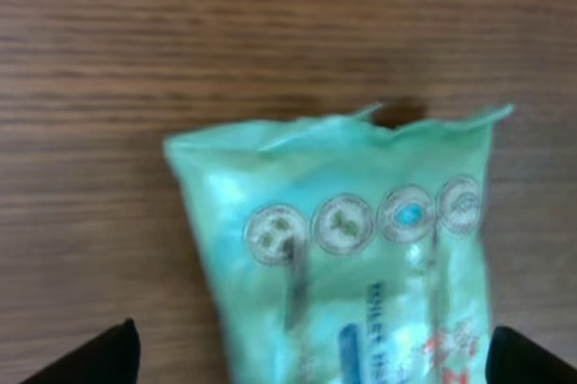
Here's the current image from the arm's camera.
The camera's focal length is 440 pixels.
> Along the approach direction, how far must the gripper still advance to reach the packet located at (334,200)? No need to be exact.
2 cm
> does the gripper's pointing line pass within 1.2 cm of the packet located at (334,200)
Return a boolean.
False
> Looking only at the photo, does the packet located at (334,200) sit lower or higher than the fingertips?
Higher
